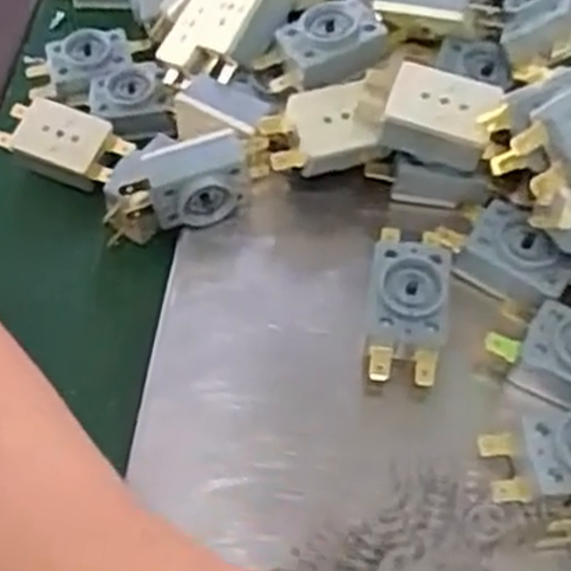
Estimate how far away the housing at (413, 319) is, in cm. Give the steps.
Edges: (395, 229), (380, 385)
Actual span: about 5.3 cm
Apparent span = sqrt((395 - 380)^2 + (385 - 229)^2) = 157 px
Focal length: about 900 px
Depth = focal length * actual span / apparent span = 900 * 5.3 / 157 = 30.4 cm
